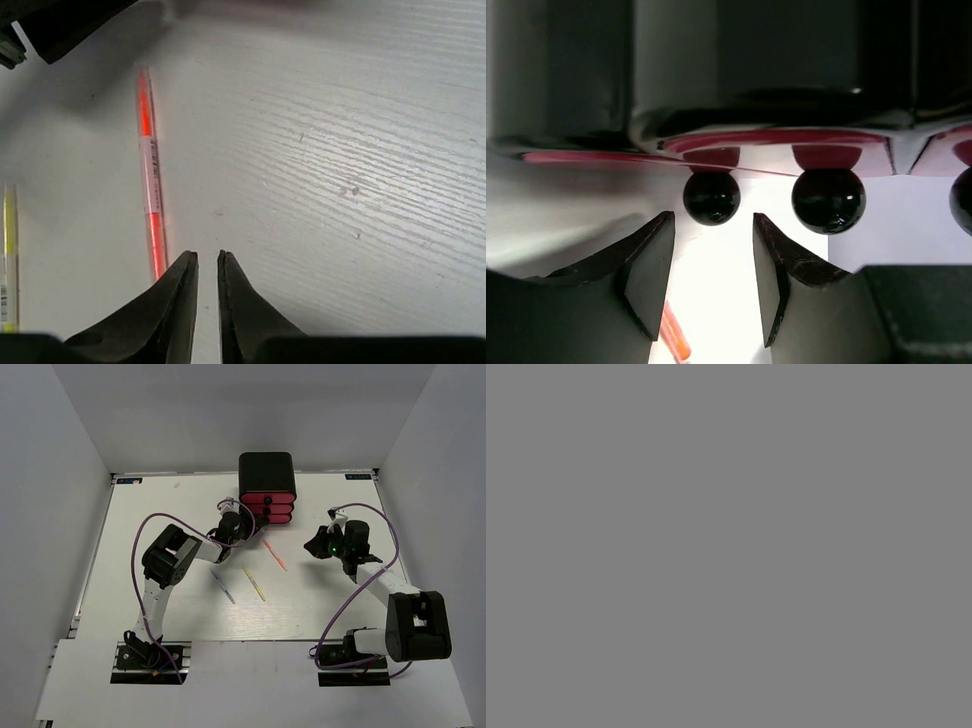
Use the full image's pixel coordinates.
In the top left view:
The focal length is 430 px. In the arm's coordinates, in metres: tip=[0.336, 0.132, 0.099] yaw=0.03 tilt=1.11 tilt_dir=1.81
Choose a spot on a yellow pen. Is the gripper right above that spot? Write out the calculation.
Yellow pen: at (7, 257)
Spot straight below the gripper: (279, 273)
Gap right in the picture: about -0.196 m
Gap up in the picture: about 0.013 m
Picture right, in the arm's axes = (cos(yaw), sin(yaw)) = (cos(0.03), sin(0.03)) = (1.000, 0.030)
Picture up, in the arm's axes = (-sin(yaw), cos(yaw)) = (-0.030, 1.000)
Move = gap right * picture right + gap up * picture up = -0.196 * (1.000, 0.030) + 0.013 * (-0.030, 1.000) = (-0.196, 0.007) m
New position = tip + move = (0.336, 0.132) + (-0.196, 0.007) = (0.140, 0.139) m
Length of the move = sqrt((-0.196)^2 + 0.007^2) = 0.196 m
Lined up (within 0.02 m)? 0.196 >= 0.02, so no
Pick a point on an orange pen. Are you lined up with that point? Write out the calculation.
Orange pen: at (148, 175)
Spot straight below the gripper: (279, 273)
Gap right in the picture: about -0.081 m
Gap up in the picture: about 0.060 m
Picture right, in the arm's axes = (cos(yaw), sin(yaw)) = (cos(0.03), sin(0.03)) = (1.000, 0.030)
Picture up, in the arm's axes = (-sin(yaw), cos(yaw)) = (-0.030, 1.000)
Move = gap right * picture right + gap up * picture up = -0.081 * (1.000, 0.030) + 0.060 * (-0.030, 1.000) = (-0.083, 0.058) m
New position = tip + move = (0.336, 0.132) + (-0.083, 0.058) = (0.253, 0.190) m
Length of the move = sqrt((-0.083)^2 + 0.058^2) = 0.101 m
Lined up (within 0.02 m)? 0.101 >= 0.02, so no
